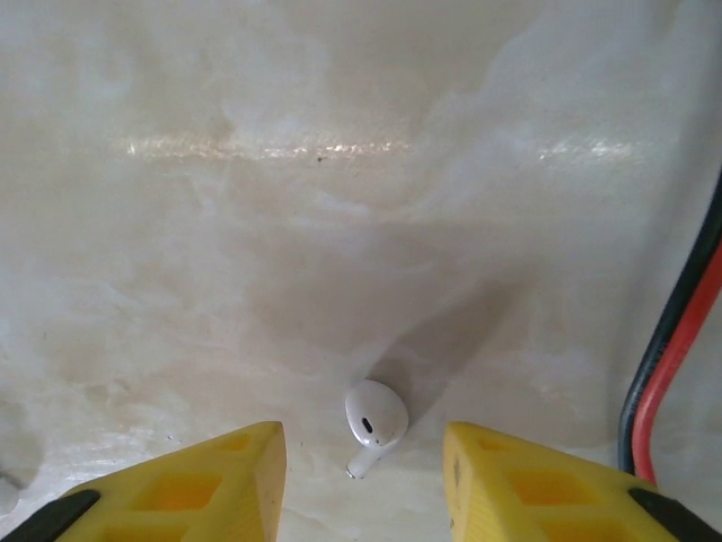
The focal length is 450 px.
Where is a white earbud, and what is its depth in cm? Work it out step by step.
Position in the image: (377, 414)
Edges: (351, 429), (407, 428)
Apparent span = √((407 - 351)² + (429 - 428)²) = 56 px
Actual span ≈ 1.5 cm
Depth = focal length × actual span / apparent span = 450 × 1.5 / 56 = 12.1 cm
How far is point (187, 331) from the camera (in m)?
0.123
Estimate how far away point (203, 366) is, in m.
0.127
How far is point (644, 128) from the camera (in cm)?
8.5
